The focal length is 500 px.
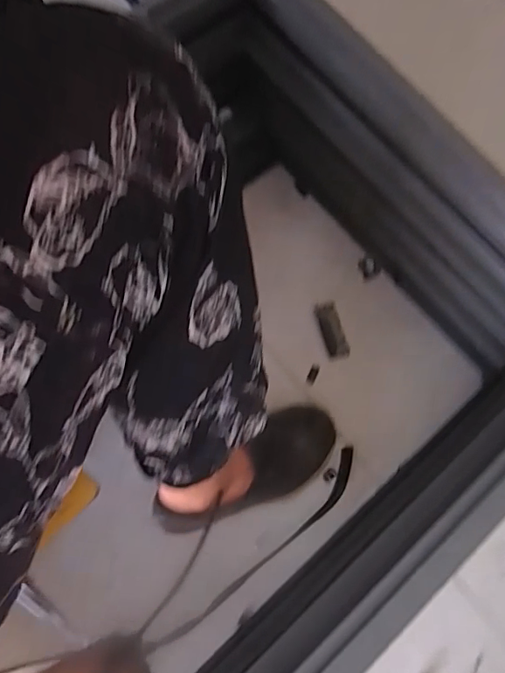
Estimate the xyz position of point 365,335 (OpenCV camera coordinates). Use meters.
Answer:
(0.157, 0.001, 0.687)

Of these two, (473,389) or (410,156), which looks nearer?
(410,156)

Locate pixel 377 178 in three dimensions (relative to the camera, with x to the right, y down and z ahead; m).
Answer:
(0.153, -0.186, 0.628)

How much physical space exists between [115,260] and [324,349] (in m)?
0.502

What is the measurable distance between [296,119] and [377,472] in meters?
0.463

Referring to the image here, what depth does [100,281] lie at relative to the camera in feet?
0.692

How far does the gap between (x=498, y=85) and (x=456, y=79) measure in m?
0.220

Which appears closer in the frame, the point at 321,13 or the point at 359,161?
the point at 321,13

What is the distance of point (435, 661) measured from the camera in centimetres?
54.7

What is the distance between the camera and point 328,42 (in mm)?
569

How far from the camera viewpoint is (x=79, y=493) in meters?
0.427

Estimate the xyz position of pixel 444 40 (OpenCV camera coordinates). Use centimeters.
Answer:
(47.1, -70.9, 131.4)

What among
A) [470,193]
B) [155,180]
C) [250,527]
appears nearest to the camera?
[155,180]

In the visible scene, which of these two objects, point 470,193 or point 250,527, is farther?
point 250,527

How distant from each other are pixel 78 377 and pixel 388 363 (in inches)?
20.01

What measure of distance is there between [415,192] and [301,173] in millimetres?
211

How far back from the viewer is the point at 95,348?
0.228 m

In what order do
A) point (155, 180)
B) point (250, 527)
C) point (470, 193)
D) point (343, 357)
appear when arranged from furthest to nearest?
1. point (343, 357)
2. point (250, 527)
3. point (470, 193)
4. point (155, 180)

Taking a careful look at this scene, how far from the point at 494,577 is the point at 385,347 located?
33.0cm

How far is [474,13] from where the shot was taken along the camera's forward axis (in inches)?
45.59

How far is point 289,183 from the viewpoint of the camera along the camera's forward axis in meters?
0.784

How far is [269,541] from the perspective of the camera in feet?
1.938

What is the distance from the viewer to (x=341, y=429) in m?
0.633
